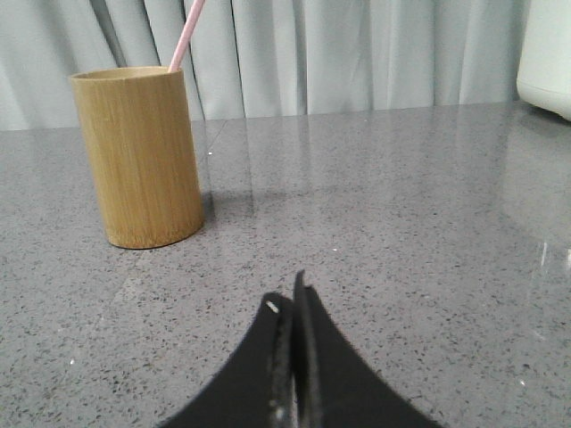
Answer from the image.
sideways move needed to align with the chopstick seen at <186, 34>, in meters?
0.077 meters left to line up with the chopstick seen at <186, 34>.

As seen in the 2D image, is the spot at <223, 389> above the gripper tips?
No.

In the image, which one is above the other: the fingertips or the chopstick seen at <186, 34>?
The chopstick seen at <186, 34> appears above the fingertips in the image.

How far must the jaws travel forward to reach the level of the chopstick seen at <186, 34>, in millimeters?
I'd say 252 millimeters.

